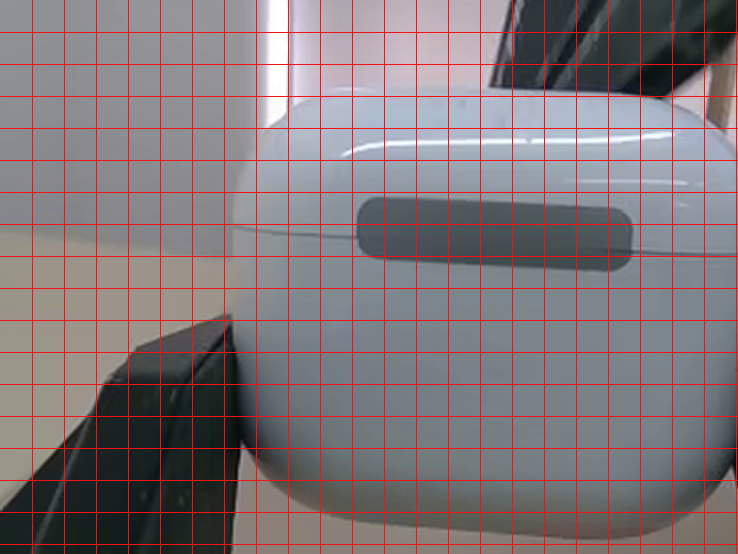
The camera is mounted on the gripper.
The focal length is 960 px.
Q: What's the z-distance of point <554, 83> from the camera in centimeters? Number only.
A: 10.5
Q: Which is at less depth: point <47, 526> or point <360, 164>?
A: point <47, 526>
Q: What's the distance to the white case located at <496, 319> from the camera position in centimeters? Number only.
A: 8.7
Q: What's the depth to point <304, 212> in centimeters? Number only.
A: 8.7
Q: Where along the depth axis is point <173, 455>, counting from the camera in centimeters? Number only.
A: 7.4
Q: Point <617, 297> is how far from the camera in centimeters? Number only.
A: 8.5
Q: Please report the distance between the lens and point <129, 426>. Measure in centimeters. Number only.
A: 7.6
